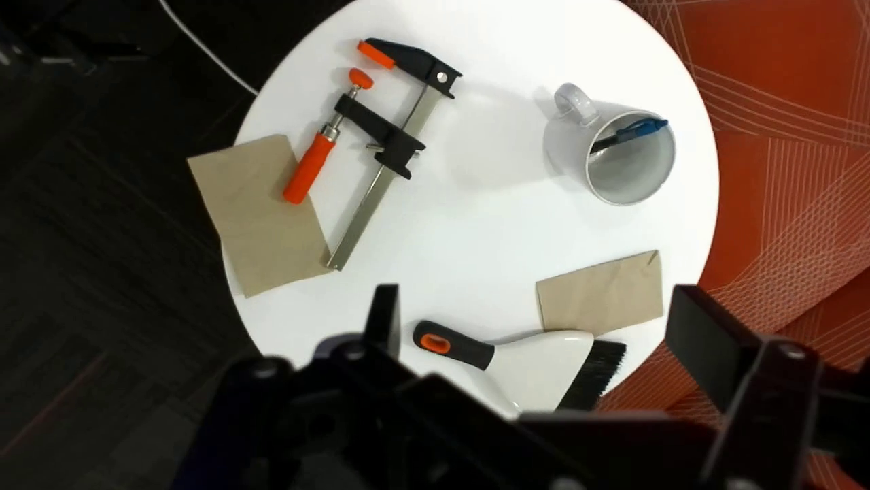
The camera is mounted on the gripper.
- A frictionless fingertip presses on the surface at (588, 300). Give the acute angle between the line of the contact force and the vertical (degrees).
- 2°
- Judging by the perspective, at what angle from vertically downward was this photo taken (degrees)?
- 23°
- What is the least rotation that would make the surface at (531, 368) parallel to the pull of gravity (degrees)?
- 88°
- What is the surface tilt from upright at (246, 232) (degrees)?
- 89°
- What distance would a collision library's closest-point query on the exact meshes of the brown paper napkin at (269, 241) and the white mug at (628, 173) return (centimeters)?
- 25.8 cm
